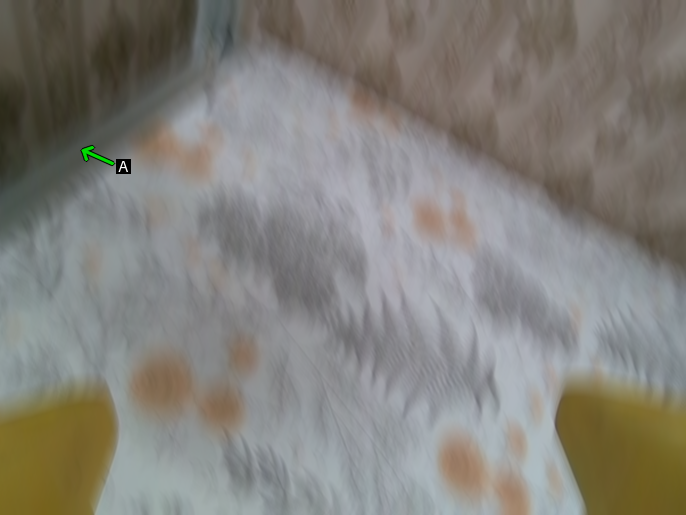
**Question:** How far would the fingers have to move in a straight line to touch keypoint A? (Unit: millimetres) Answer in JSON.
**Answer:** {"estimate_mm": 375}

